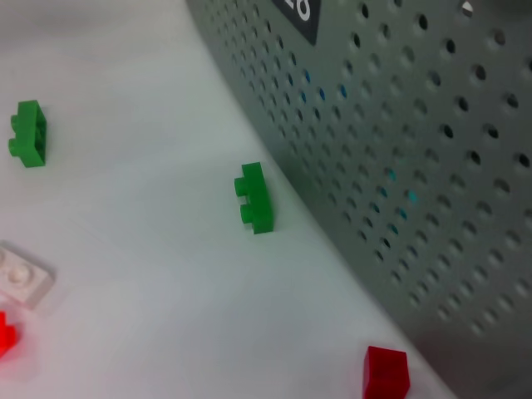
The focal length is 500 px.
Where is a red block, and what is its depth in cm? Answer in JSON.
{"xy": [386, 375], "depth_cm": 19.6}
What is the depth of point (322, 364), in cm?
20.7
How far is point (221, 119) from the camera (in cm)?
27.6
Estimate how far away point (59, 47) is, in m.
0.298
